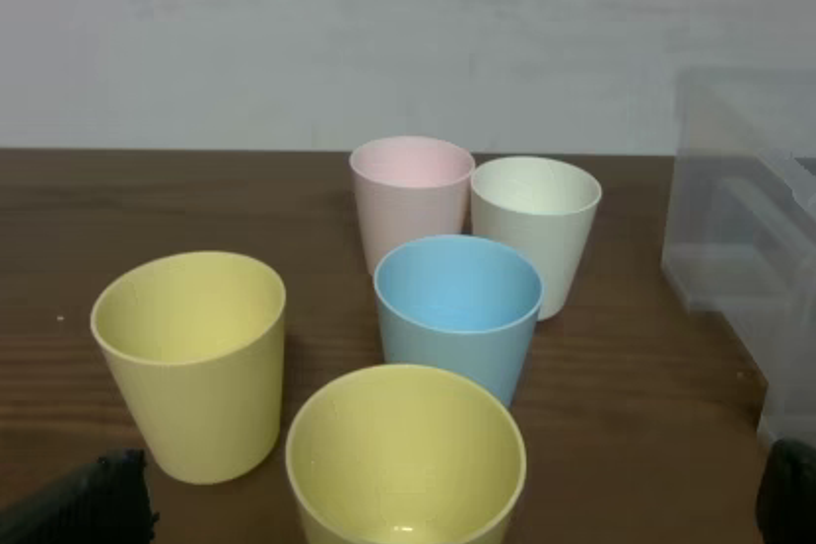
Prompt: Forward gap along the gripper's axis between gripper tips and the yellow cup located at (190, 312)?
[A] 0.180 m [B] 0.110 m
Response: A

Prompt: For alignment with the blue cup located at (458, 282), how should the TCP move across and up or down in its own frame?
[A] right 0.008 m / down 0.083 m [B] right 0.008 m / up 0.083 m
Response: A

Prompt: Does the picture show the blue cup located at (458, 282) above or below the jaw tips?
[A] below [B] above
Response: B

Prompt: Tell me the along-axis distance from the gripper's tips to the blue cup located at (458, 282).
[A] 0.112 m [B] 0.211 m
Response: B

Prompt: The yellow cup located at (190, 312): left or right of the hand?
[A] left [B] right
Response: A

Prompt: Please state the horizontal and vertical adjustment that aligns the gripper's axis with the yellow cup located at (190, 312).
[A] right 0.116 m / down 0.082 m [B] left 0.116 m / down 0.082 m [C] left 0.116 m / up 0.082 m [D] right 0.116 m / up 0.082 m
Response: B

